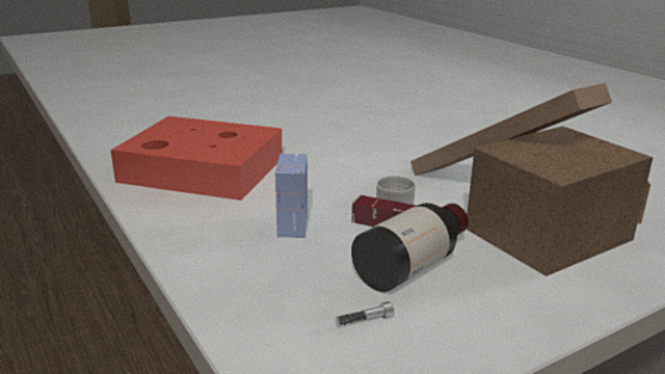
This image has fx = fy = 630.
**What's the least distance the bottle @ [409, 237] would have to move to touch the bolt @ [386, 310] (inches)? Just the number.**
0.7

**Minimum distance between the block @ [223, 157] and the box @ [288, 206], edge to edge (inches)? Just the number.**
2.2

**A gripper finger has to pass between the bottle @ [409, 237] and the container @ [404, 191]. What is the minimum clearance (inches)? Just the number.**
2.5

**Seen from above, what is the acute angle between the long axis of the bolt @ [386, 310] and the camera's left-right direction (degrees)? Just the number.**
22

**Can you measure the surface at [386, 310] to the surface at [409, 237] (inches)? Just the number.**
2.6

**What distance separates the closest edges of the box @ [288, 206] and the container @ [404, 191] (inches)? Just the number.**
3.1

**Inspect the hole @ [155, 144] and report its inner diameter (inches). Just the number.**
1.2

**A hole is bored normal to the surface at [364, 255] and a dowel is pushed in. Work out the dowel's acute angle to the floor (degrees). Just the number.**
0

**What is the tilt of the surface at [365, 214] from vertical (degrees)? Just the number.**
0

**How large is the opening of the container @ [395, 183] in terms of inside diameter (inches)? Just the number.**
1.5

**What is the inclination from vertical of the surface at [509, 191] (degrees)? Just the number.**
0

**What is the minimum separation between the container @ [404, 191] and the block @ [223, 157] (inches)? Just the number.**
5.5

